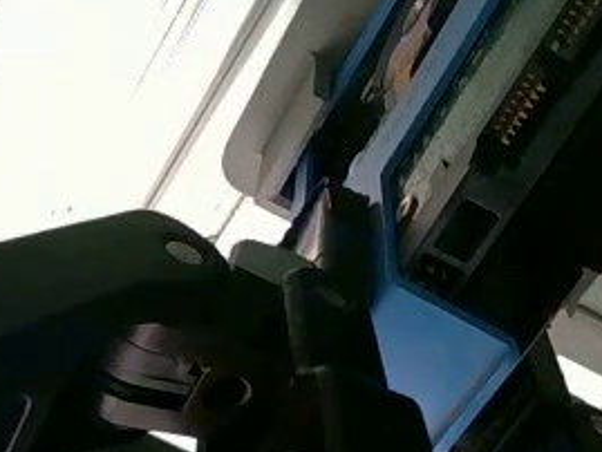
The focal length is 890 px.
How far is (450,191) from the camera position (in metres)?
0.13

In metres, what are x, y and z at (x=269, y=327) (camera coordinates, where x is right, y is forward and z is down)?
(-0.004, 0.118, 0.014)

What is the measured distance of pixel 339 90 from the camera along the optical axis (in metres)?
0.24

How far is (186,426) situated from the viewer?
0.12 meters

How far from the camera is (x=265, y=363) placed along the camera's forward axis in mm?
115

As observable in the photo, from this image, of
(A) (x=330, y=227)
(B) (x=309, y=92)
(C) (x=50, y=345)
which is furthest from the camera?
(B) (x=309, y=92)

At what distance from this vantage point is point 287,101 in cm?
26.4

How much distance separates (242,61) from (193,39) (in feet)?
0.05

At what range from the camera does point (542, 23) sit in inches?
4.98

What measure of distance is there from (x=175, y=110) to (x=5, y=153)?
0.06m

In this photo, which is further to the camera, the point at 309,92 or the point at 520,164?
the point at 309,92

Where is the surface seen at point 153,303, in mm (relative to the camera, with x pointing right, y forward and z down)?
(-17, 104, 9)

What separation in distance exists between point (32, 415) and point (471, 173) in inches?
2.75

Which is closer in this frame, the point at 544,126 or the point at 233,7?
the point at 544,126

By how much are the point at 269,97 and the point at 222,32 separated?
0.02 m

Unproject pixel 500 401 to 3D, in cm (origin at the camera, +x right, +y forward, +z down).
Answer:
(3.3, 14.2, 2.9)

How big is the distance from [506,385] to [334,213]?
0.04 m

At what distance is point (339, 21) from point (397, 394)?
0.17 meters

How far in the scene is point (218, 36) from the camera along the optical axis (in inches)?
10.36

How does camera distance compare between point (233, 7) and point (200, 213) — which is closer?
point (233, 7)

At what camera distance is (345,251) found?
0.461 feet

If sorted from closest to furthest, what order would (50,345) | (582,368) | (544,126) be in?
(50,345), (544,126), (582,368)

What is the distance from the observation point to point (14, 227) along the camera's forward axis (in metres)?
0.29
